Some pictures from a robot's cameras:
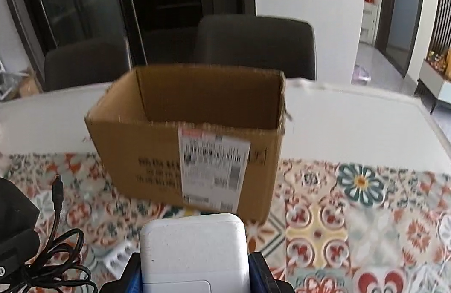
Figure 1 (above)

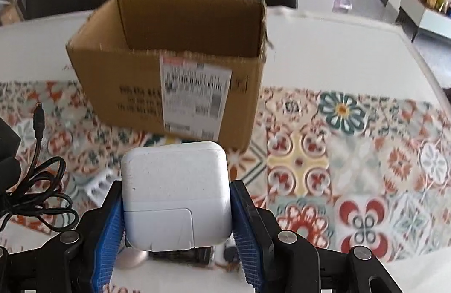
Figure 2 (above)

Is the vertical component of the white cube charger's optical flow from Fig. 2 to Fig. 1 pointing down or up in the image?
down
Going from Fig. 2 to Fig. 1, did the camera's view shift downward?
no
